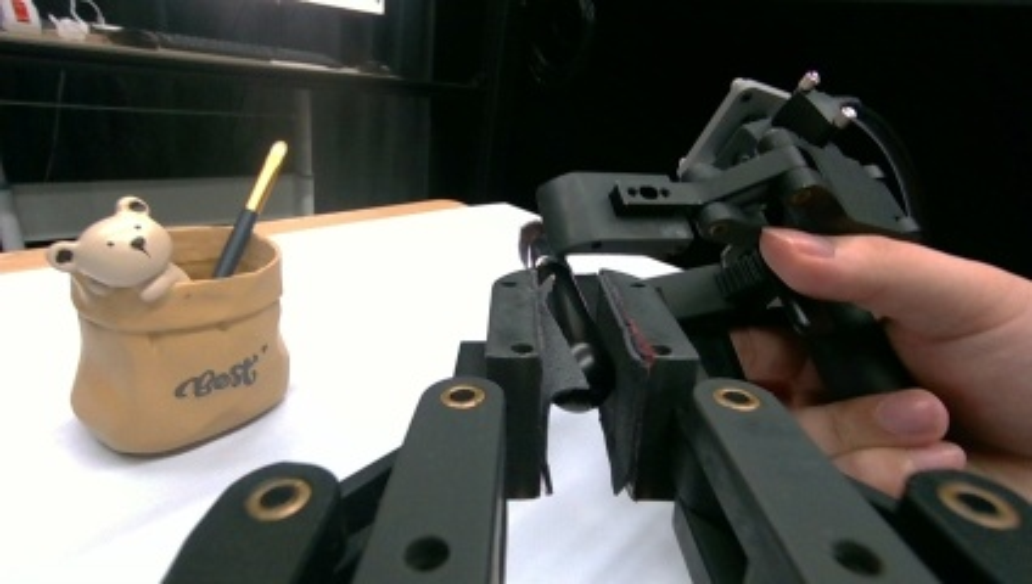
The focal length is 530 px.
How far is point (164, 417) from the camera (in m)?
0.210
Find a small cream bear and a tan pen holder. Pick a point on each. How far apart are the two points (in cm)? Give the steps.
Small cream bear: pixel (120, 254), depth ~ 17.8 cm
Tan pen holder: pixel (183, 358), depth ~ 20.7 cm
Gap in the image plane ~ 3.9 cm
Depth gap = 20.7 - 17.8 = 2.9 cm
Straight-line distance = sqrt(gap in the image plane**2 + depth gap**2) = sqrt(3.9**2 + 2.9**2) = 4.9 cm
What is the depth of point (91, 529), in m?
0.187
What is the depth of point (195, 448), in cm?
22.8
